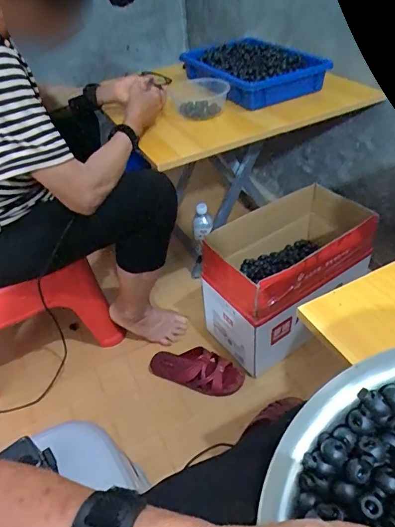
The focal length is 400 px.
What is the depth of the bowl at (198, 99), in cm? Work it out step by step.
Endpoints: (167, 94), (230, 86)
Actual span ≈ 16.1 cm
Span in pixels = √((230 − 167)² + (94 − 86)²) = 64 px
Depth = focal length × actual span ÷ span in pixels = 400 × 16.1 ÷ 64 = 100.6 cm
